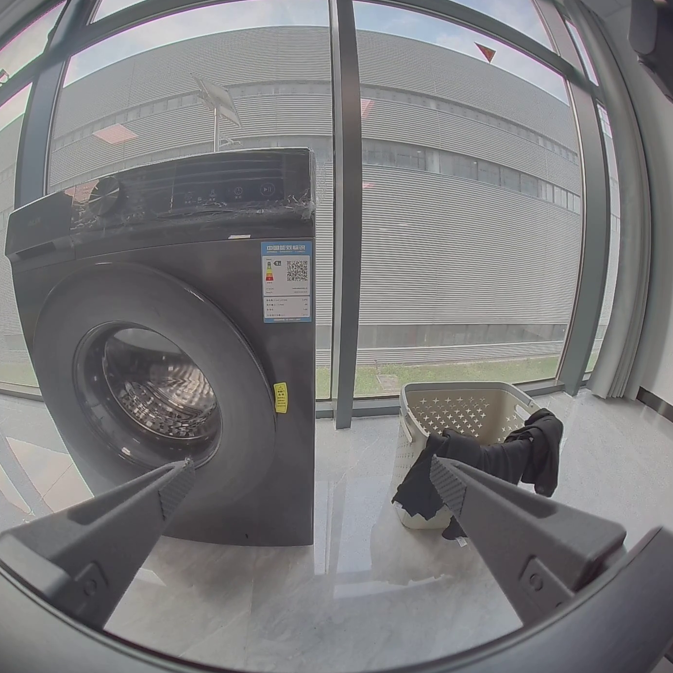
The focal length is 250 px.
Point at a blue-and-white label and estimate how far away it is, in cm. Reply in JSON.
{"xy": [286, 265], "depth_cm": 32.0}
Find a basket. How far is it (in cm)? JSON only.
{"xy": [487, 410], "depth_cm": 66.7}
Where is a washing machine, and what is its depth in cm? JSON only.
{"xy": [163, 283], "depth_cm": 28.7}
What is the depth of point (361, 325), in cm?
104.5
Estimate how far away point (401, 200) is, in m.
0.885
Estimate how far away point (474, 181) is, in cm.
85.2
